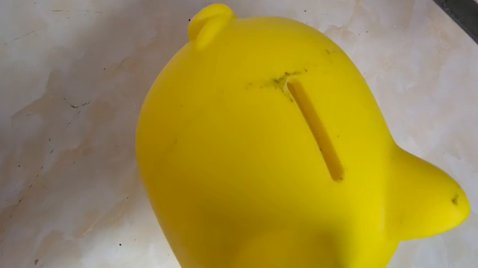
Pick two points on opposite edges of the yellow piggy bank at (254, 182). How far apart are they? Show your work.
True size ≈ 8.4 cm
Endpoints: (174, 253), (366, 85)
Size in the image = √((366 − 174)² + (253 − 85)²) = 255 px
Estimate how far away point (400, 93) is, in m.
0.249
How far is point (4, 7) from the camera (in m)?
0.172
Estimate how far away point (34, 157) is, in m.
0.168
